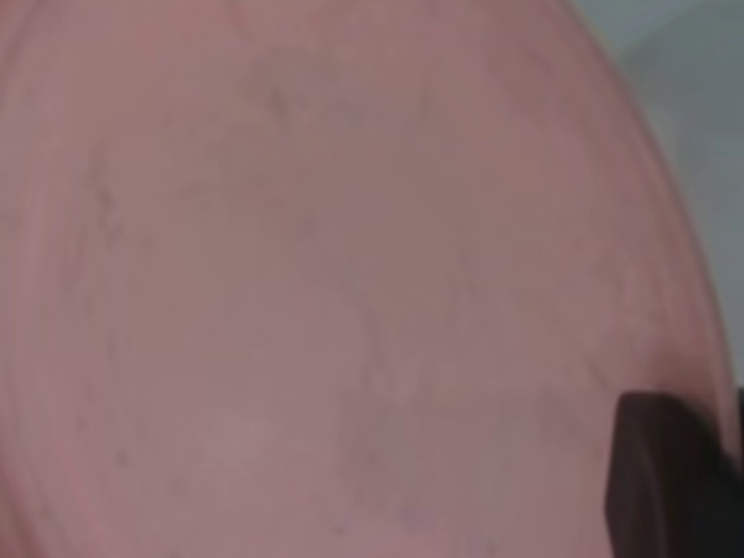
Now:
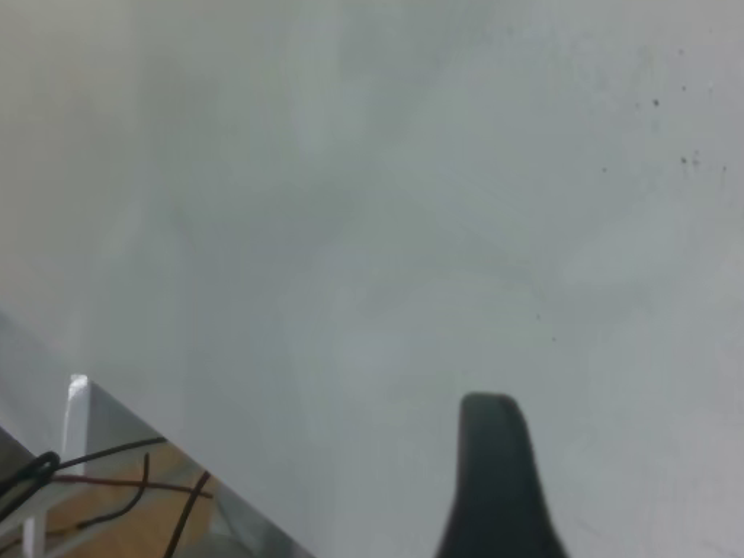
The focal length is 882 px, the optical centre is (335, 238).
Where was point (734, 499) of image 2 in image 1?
out of view
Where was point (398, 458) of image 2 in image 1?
out of view
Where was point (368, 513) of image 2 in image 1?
out of view
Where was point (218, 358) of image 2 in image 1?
out of view
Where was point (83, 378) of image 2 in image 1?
out of view
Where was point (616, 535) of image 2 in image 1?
out of view
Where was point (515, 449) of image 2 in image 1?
on the gripper
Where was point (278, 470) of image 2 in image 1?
out of view
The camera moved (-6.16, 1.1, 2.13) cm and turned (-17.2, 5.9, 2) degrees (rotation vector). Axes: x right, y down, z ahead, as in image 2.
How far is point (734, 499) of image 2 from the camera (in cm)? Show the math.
Match in image 1: out of view, so can't triangulate
Estimated depth ≈ 24.3 cm
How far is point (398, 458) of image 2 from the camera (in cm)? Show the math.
Match in image 1: out of view, so can't triangulate
Estimated depth ≈ 31.6 cm
